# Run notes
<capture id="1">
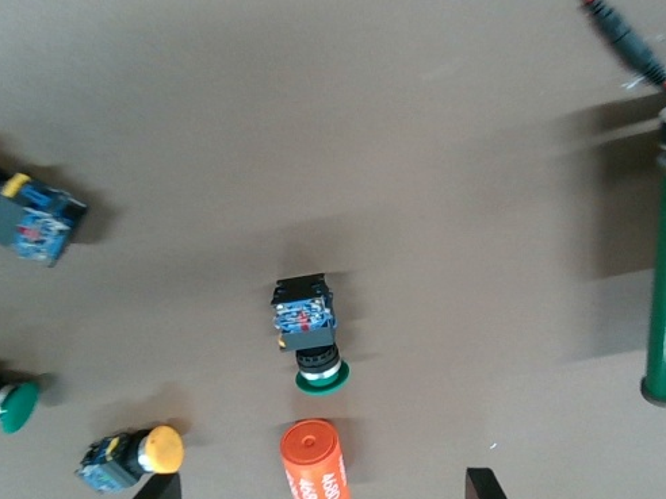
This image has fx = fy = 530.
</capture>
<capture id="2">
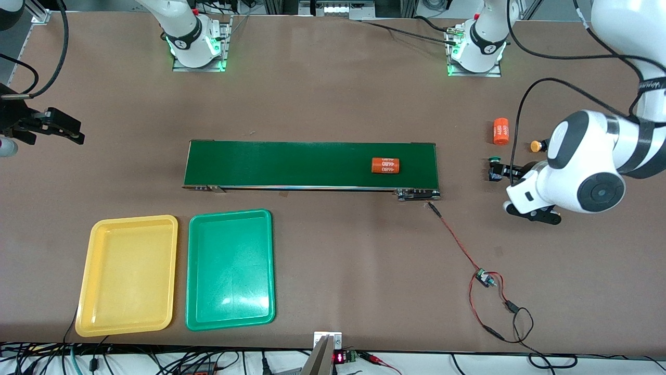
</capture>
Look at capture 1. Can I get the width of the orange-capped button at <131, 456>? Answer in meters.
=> 0.040
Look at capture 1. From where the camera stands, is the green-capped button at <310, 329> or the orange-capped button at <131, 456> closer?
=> green-capped button
